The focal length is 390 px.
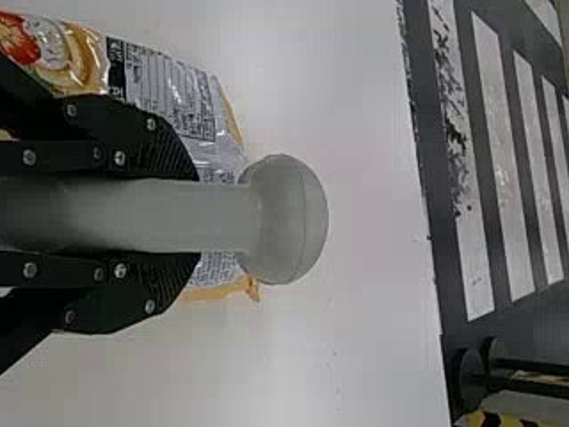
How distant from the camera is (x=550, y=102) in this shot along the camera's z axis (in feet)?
13.77

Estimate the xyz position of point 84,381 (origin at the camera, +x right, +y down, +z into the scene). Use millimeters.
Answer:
(-122, 104, 248)

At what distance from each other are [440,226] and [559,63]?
4.47 metres

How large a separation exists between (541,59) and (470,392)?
159.68 inches

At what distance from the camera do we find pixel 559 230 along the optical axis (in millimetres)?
3760

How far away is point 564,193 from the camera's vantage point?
4109 millimetres

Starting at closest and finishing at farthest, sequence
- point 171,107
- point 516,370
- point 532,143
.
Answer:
point 171,107 → point 516,370 → point 532,143

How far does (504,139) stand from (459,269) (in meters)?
1.45

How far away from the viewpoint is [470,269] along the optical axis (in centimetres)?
227.2

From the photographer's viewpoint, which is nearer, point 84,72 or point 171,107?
point 84,72

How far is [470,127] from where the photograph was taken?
8.396 feet

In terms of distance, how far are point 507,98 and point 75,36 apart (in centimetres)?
373.5

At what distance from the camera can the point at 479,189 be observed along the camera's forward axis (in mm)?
2513

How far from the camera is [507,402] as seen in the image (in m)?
2.01

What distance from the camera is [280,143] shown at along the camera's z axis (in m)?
0.38

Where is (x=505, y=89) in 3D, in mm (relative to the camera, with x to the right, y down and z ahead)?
(1923, -1077, 3177)

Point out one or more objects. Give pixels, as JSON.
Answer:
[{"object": "grey plastic scanner", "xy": [285, 219]}]
